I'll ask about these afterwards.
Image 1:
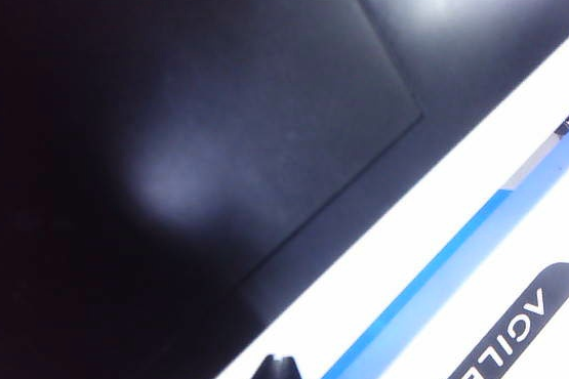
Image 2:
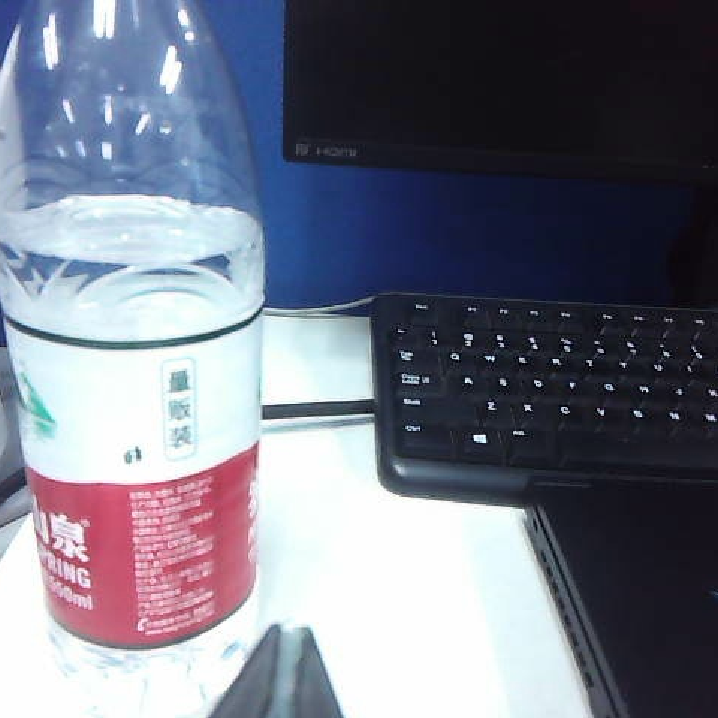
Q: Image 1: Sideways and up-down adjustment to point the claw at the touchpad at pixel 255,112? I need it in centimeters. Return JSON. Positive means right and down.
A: {"right_cm": -0.3, "down_cm": -4.8}
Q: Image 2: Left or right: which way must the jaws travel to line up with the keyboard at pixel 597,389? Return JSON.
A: {"estimate": "right"}
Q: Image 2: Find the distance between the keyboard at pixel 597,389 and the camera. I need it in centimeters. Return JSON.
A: {"estimate_cm": 36.1}
